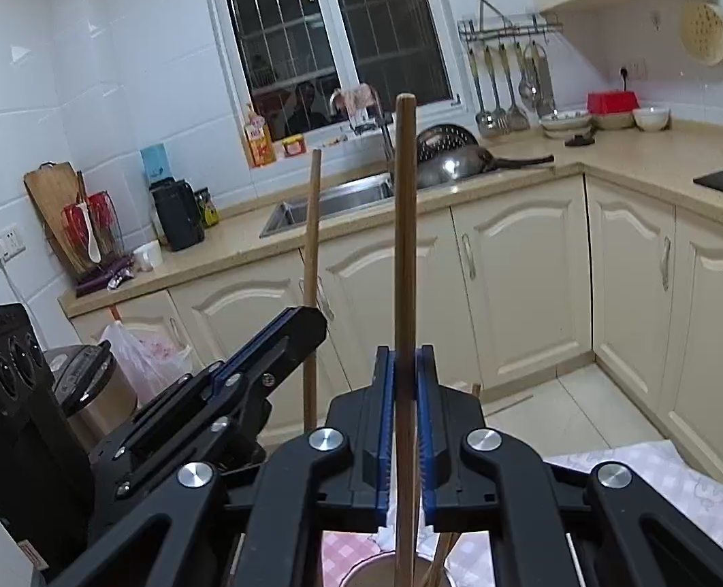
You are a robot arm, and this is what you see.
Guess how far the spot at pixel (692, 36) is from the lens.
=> 34 in
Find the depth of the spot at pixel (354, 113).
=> 53 in
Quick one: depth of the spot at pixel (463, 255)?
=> 46 in
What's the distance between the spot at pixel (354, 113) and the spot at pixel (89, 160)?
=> 41 in
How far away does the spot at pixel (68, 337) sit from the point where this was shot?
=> 46 in
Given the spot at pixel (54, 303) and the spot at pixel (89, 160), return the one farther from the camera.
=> the spot at pixel (89, 160)
